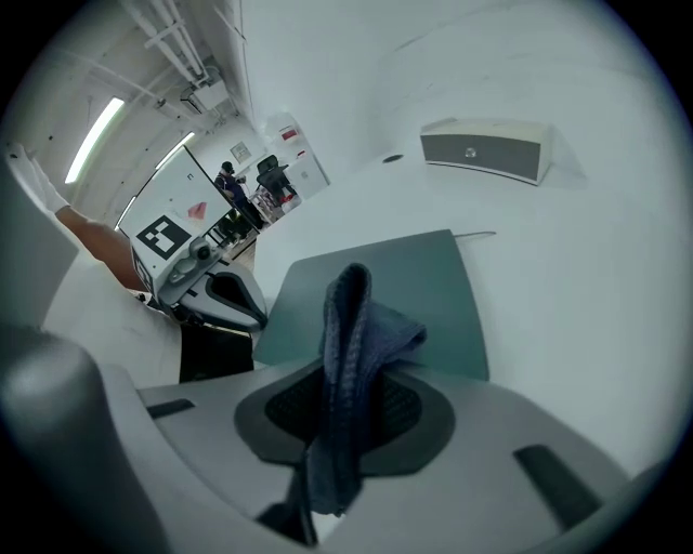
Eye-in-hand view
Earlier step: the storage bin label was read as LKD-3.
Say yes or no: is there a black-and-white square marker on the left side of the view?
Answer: Yes, there is.
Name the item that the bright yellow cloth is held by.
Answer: The cloth is dark blue, not yellow; a gripper holds it.
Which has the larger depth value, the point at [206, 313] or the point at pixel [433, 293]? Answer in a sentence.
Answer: The point at [206, 313] lies farther out.
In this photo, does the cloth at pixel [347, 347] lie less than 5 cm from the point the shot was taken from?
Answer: No
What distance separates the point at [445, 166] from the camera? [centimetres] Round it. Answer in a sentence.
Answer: Its depth is about 27 cm.
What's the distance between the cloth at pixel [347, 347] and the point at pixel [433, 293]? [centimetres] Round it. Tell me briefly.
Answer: approx 8 cm
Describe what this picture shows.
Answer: A fisheye view from a gripper shows a dark blue cloth held over a flat green mat on a white surface, with a grey-fronted box, another gripper and a room in the background.
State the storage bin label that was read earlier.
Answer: LKD-3
